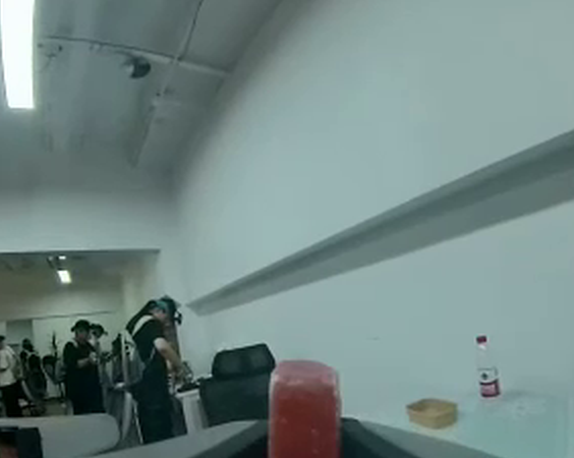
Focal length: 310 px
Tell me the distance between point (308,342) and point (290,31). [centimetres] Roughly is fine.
183 cm
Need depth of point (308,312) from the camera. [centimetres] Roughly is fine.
172 cm
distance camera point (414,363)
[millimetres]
1145 mm
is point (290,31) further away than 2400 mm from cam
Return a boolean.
False
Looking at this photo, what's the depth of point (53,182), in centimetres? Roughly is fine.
278 cm
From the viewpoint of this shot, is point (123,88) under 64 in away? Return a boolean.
False
